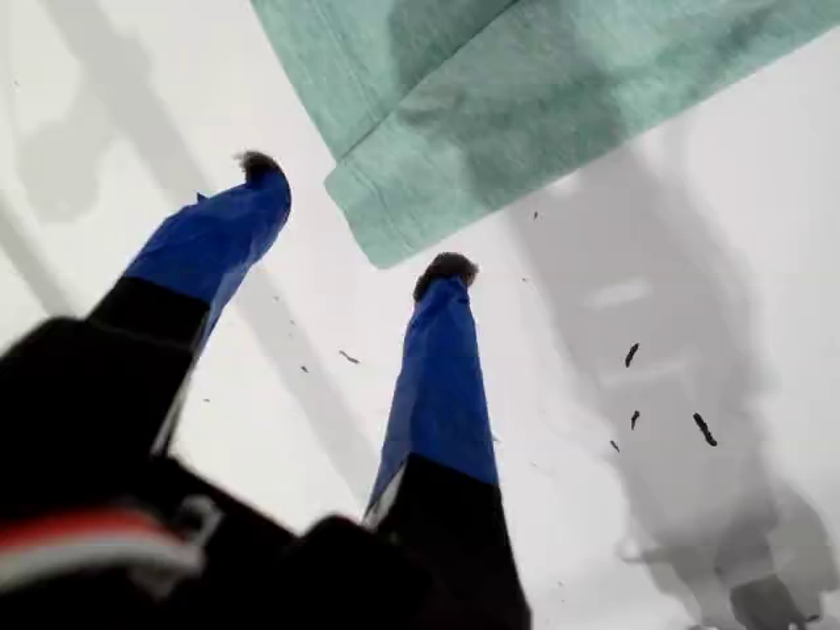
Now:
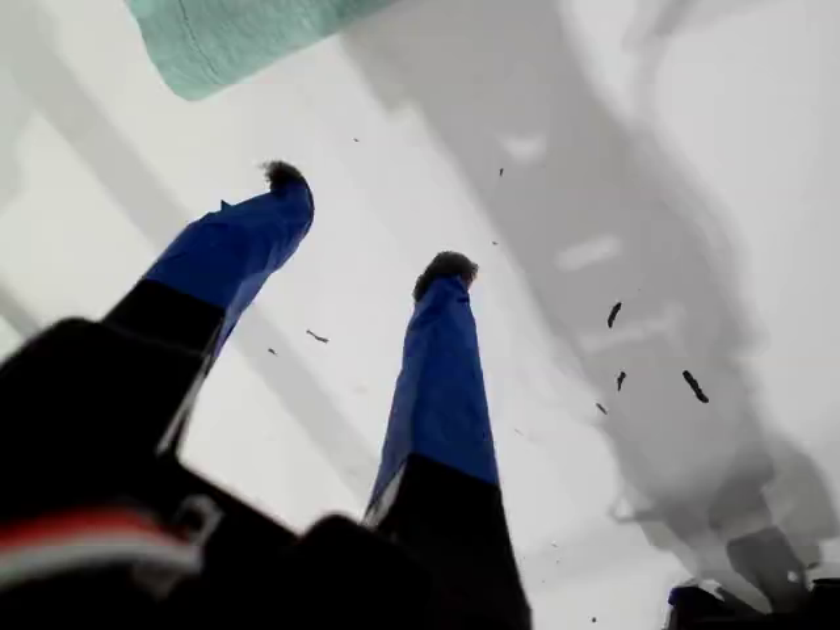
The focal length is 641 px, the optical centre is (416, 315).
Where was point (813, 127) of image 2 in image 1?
[825, 194]
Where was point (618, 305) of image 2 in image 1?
[636, 345]
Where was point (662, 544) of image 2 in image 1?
[666, 587]
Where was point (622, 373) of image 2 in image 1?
[636, 412]
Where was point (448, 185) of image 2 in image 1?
[486, 223]
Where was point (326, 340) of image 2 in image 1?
[357, 361]
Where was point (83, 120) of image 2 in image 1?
[156, 141]
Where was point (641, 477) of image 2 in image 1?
[649, 517]
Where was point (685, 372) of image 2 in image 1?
[696, 414]
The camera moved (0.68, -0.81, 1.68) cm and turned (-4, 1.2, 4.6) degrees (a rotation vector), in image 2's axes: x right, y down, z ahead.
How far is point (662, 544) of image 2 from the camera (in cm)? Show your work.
Same point in image 1: (666, 587)
Lens distortion: small
Without the rotation = (666, 587) rotated by (4, -1.2, -4.6) degrees = (663, 514)
Disparity in y = 514 − 544 = -30 px
Pixels from centre = 514 − 315 = 199 px
Depth = (focal length × move down − pixels from centre × move ahead) ÷ disparity = (641 × (-0.81) − 199 × 1.68) ÷ (-30) = (-519.21 − 334.32) ÷ (-30) = -853.53 ÷ (-30) = 28.5 cm
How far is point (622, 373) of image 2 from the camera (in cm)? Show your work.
Same point in image 1: (636, 412)
Lens distortion: small
Without the rotation = (636, 412) rotated by (4, -1.2, -4.6) degrees = (625, 349)
Disparity in y = 349 − 373 = -24 px
Pixels from centre = 349 − 315 = 34 px
Depth = (focal length × move down − pixels from centre × move ahead) ÷ disparity = (641 × (-0.81) − 34 × 1.68) ÷ (-24) = (-519.21 − 57.12) ÷ (-24) = -576.33 ÷ (-24) = 24.0 cm
